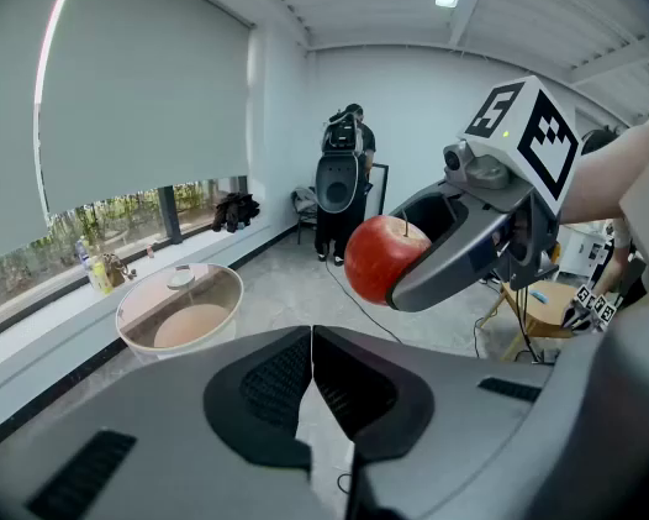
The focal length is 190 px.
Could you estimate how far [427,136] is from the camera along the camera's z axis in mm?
2082

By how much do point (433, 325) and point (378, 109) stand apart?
2.761 metres

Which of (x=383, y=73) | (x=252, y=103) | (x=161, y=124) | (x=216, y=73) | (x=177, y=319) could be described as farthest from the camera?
(x=383, y=73)

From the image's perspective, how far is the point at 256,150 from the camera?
1.853 m

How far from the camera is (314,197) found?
264.7 centimetres

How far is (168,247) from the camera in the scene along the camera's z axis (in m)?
1.338

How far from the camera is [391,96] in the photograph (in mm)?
1978

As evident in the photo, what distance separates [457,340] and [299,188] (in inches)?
104.31

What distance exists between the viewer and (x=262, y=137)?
1767 millimetres

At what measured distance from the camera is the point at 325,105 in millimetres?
2297

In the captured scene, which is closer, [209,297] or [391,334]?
[209,297]

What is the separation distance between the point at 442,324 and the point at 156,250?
2486 millimetres

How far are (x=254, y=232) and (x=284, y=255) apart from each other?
46.4 centimetres

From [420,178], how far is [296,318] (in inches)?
96.14

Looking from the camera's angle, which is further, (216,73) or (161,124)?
(216,73)

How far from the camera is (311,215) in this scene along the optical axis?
2.667 metres

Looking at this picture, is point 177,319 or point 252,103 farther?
point 252,103

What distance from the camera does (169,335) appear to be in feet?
2.229

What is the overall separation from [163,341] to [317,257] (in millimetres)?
1822

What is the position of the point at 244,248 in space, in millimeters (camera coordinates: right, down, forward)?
(-893, -114, 1983)

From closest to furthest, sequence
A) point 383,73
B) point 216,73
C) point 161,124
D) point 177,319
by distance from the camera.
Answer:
point 177,319 < point 161,124 < point 216,73 < point 383,73

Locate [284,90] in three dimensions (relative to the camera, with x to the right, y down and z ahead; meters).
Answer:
(-0.487, -2.125, 1.761)

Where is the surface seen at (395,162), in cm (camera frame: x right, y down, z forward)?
(104.0, -137.8, 237.7)
